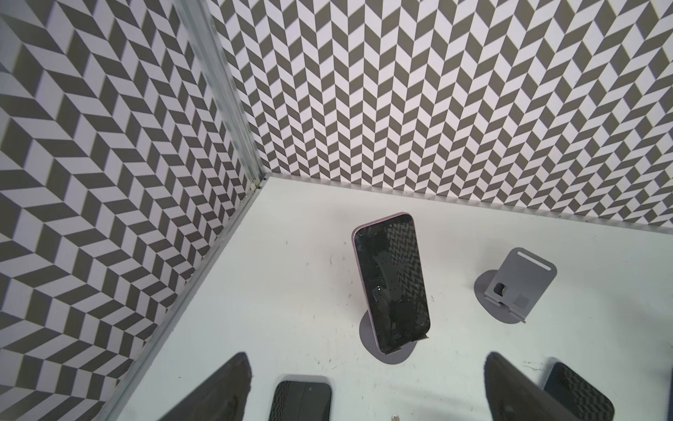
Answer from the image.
Right or left: which way to slide the gripper toward the grey stand at (x=396, y=360)?
(a) left
(b) right
-> b
Right or left: which way to slide the gripper toward the phone at (x=384, y=240)?
(a) left
(b) right
-> b
Can you tell how far the phone at (x=384, y=240) is from the camera?
(a) 5.4 inches
(b) 19.7 inches
(c) 2.9 inches
(d) 10.4 inches
-> d
How far in the gripper's pointing direction does the grey stand at (x=396, y=360) lie beyond the fingertips?
(a) 5.9 inches
(b) 8.5 inches
-> a
